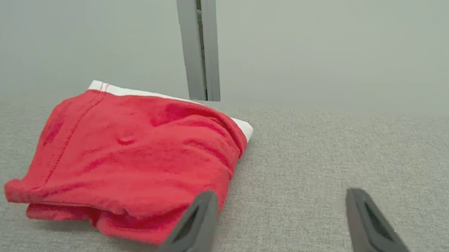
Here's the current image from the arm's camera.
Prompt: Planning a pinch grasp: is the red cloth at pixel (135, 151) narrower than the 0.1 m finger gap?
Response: No.

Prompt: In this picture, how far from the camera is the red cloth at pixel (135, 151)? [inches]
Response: 9.8

